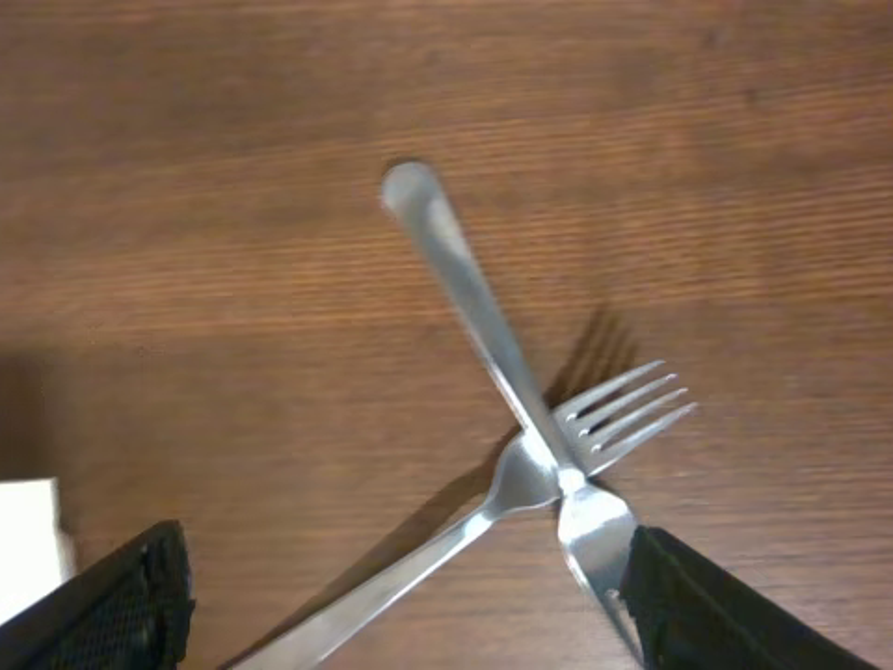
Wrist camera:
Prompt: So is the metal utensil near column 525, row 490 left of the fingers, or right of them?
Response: Right

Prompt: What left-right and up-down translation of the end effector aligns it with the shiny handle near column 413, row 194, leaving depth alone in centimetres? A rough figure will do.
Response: 0 cm right, 3 cm up

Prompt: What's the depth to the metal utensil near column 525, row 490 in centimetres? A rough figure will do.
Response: Approx. 21 cm

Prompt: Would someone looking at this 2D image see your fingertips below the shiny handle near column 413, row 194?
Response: Yes

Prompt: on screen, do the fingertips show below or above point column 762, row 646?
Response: Above

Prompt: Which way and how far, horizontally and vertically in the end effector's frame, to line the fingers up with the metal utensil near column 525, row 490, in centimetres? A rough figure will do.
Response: 4 cm right, 6 cm down

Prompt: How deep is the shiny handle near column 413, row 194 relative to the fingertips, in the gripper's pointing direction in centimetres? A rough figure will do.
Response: Approx. 14 cm

